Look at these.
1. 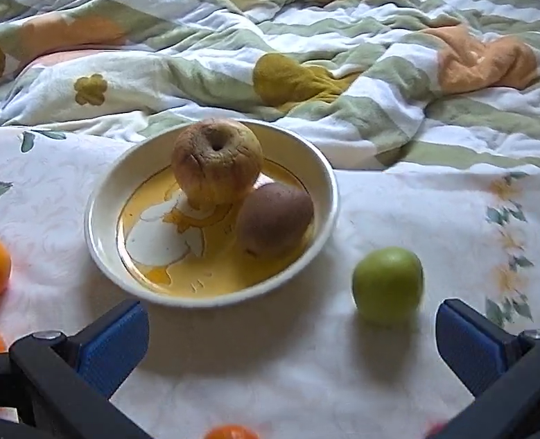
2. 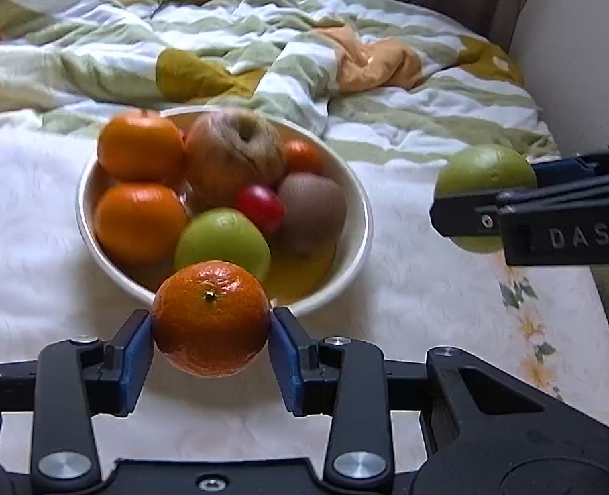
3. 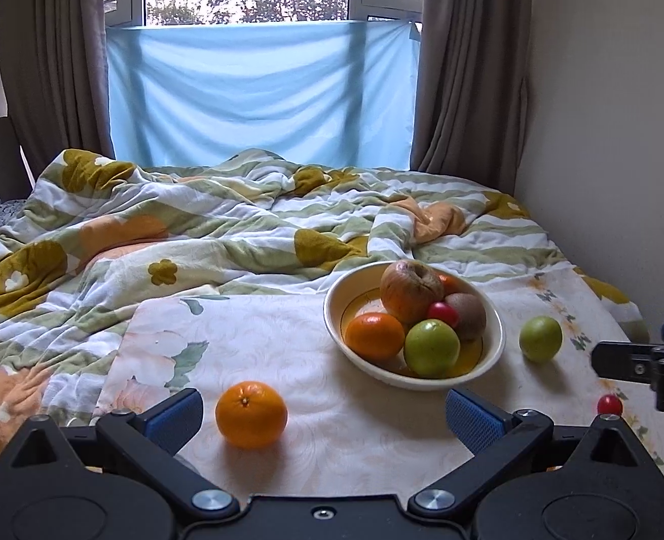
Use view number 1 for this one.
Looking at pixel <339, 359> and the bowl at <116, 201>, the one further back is the bowl at <116, 201>.
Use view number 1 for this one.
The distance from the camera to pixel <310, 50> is 92.3 cm.
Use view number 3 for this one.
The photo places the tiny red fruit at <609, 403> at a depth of 29.2 cm.
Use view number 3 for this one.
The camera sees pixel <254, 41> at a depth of 126.0 cm.
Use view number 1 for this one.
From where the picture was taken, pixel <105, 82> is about 83.5 cm away.
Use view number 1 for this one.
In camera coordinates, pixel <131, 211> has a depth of 41.5 cm.
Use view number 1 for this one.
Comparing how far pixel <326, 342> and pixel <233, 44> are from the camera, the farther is pixel <233, 44>.
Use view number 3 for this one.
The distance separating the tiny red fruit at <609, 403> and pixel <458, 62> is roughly 129.0 cm.
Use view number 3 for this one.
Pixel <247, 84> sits 135.3 cm from the camera.
